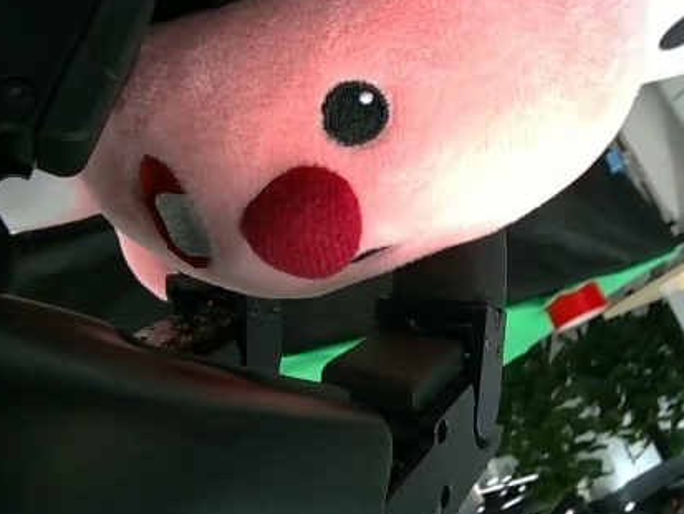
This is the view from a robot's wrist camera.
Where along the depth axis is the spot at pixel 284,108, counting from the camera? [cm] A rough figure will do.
It's 8 centimeters away.
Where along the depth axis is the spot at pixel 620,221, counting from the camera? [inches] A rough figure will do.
Maybe 39 inches.
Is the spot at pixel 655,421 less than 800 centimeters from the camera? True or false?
True
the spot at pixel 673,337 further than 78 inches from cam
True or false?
True
